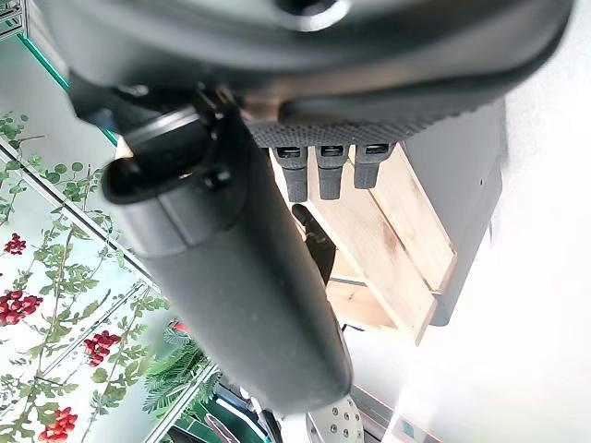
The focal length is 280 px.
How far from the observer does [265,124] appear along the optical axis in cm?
7.8

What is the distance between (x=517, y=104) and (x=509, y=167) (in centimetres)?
14.7

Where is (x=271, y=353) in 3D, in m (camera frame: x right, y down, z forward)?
(-0.010, 0.053, 0.119)

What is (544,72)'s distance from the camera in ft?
1.560

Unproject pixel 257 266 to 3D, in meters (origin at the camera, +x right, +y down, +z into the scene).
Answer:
(-0.014, 0.013, 0.100)

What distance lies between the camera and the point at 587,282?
70.7cm

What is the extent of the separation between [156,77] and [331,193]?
163mm

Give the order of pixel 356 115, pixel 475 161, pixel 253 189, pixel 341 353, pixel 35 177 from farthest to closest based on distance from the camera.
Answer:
pixel 35 177 → pixel 475 161 → pixel 341 353 → pixel 253 189 → pixel 356 115

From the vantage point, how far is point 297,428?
0.253 m

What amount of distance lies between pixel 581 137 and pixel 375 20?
2.333ft

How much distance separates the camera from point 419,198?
1.187 feet

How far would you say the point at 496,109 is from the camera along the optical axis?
0.560m

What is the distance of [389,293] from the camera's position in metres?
0.312

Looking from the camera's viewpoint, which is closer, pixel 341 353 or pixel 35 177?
pixel 341 353

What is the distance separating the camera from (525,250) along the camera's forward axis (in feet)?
2.467

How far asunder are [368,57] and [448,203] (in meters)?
0.480

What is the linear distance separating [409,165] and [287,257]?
299 mm

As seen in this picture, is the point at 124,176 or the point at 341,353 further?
the point at 341,353

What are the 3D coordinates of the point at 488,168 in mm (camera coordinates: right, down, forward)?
(422, -137, 606)

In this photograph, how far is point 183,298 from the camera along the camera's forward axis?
0.101m

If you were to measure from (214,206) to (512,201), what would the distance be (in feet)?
2.664

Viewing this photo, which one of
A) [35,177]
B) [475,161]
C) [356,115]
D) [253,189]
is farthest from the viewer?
[35,177]

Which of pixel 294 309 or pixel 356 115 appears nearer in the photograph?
pixel 356 115
